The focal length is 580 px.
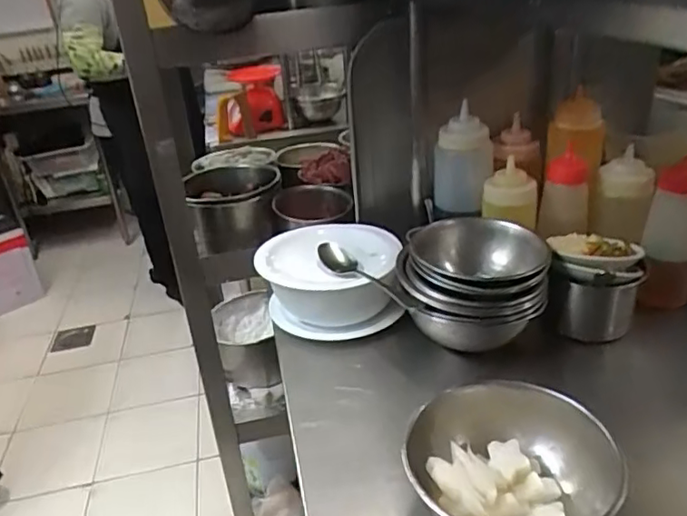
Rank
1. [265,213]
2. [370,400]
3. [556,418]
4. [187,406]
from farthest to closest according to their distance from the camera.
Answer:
[187,406] > [265,213] > [370,400] > [556,418]

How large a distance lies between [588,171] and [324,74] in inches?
58.03

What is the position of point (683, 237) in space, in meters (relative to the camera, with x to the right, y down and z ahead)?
(0.424, -0.025, 0.732)

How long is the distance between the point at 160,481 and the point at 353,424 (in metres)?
1.314

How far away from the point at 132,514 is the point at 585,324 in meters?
1.469

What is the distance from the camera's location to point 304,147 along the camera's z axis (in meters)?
1.220

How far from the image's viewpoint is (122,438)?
74.46 inches

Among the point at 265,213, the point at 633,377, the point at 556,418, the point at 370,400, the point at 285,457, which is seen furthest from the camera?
the point at 285,457

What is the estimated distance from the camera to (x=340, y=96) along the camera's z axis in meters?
1.841

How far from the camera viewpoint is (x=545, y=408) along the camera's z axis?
528 millimetres

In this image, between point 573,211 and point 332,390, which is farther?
point 573,211

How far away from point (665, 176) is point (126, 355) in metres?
2.113

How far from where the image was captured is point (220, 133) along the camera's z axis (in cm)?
176.9

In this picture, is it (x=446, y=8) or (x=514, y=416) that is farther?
(x=446, y=8)

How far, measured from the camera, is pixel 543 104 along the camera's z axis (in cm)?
82.6

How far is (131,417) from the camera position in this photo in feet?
6.644

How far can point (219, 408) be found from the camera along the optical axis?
1016 millimetres

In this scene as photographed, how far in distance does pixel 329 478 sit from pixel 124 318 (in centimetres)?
225.1

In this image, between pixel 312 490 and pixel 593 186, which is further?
pixel 593 186

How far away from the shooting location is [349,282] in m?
0.722

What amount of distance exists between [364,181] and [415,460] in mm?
563

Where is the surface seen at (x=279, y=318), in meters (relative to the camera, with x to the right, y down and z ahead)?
(-0.088, 0.084, 0.801)

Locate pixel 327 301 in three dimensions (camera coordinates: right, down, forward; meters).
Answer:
(-0.021, 0.054, 0.727)
